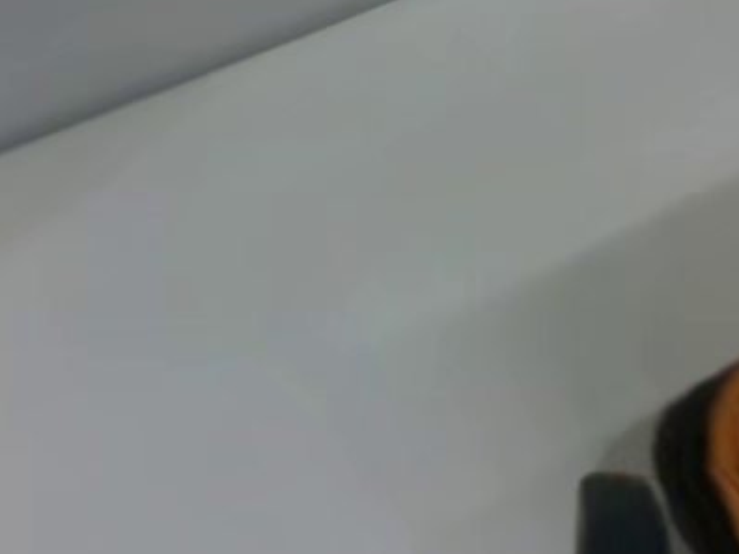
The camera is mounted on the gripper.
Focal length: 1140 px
Q1. What is the depth value of the point at (641,79)? No need to be exact.
A1. 699 mm from the camera.

Q2. What depth would a depth sensor at the camera report for the point at (458,392)? No need to be exact.
A2. It's roughly 630 mm from the lens.

Q3. distance the point at (232,480) and the point at (458,392)
No need to be exact.
A3. 130 mm

Q4. Depth to the point at (232,480), please. No need to be exact.
A4. 613 mm or so.

Q5. How far off is the point at (114,344) from the point at (167,137)? No need to be exact.
A5. Roughly 128 mm in a straight line.

Q6. distance from the point at (641,79) to the point at (273,512)? No need to be exact.
A6. It's about 342 mm.

Q7. What is the distance between the camera and the point at (167,137)? No need to be exact.
A7. About 683 mm from the camera.

Q8. Please report the distance between the lens and the point at (114,344). No need to be exact.
A8. The depth is 639 mm.

